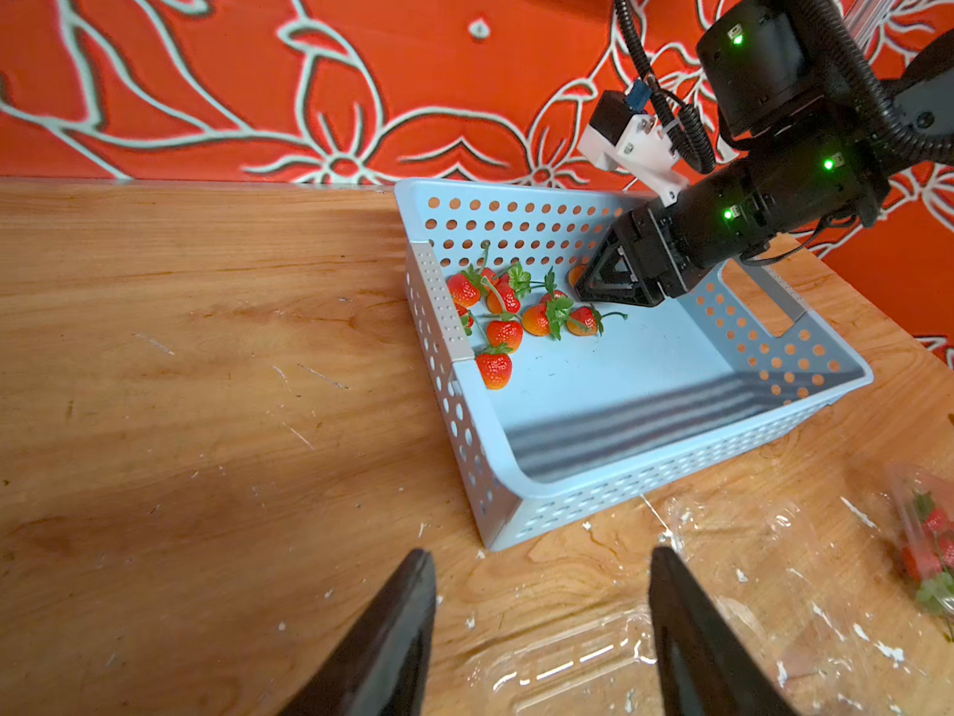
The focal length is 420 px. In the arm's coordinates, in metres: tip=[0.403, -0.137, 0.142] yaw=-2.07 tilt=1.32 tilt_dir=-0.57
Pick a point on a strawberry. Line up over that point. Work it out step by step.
Strawberry: at (495, 367)
Going straight down, the gripper lands at: (453, 687)
Gap right in the picture ≈ 0.002 m
Gap up in the picture ≈ 0.156 m
Picture right, in the arm's axes = (cos(yaw), sin(yaw)) = (cos(-2.07), sin(-2.07)) = (-0.479, -0.878)
Picture up, in the arm's axes = (-sin(yaw), cos(yaw)) = (0.878, -0.479)
Move = gap right × picture right + gap up × picture up = 0.002 × (-0.479, -0.878) + 0.156 × (0.878, -0.479) = (0.136, -0.076) m
Goal = tip + move = (0.403, -0.137) + (0.136, -0.076) = (0.539, -0.213) m
Distance to move = √(0.136² + (-0.076)²) = 0.156 m
Lined up already (within 0.02 m)? 0.156 ≥ 0.02, so no
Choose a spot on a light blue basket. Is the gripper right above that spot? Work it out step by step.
Light blue basket: at (619, 411)
Going straight down, the gripper lands at: (453, 687)
Gap right in the picture ≈ 0.098 m
Gap up in the picture ≈ 0.156 m
Picture right, in the arm's axes = (cos(yaw), sin(yaw)) = (cos(-2.07), sin(-2.07)) = (-0.479, -0.878)
Picture up, in the arm's axes = (-sin(yaw), cos(yaw)) = (0.878, -0.479)
Move = gap right × picture right + gap up × picture up = 0.098 × (-0.479, -0.878) + 0.156 × (0.878, -0.479) = (0.090, -0.161) m
Goal = tip + move = (0.403, -0.137) + (0.090, -0.161) = (0.493, -0.298) m
Distance to move = √(0.090² + (-0.161)²) = 0.184 m
Lined up (within 0.02 m)? 0.184 ≥ 0.02, so no
